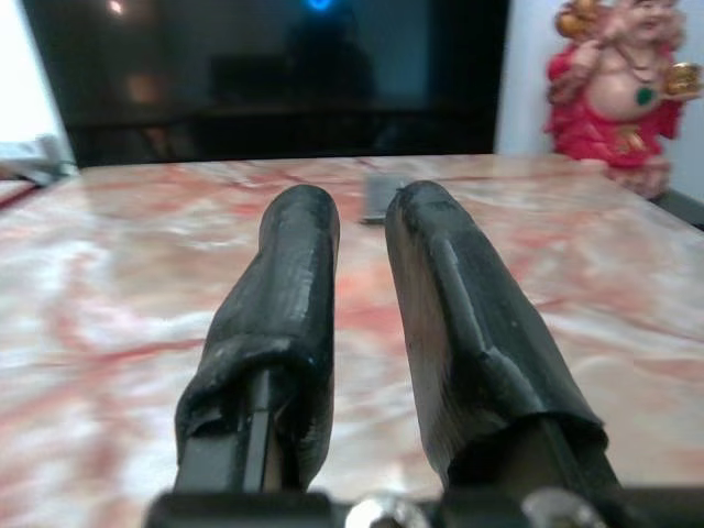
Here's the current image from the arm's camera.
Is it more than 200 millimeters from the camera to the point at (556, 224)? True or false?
true
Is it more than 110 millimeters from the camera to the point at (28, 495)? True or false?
true
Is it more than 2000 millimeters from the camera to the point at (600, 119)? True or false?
false
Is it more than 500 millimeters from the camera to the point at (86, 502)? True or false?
false
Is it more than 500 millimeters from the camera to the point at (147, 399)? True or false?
false
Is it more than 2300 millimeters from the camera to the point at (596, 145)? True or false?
false
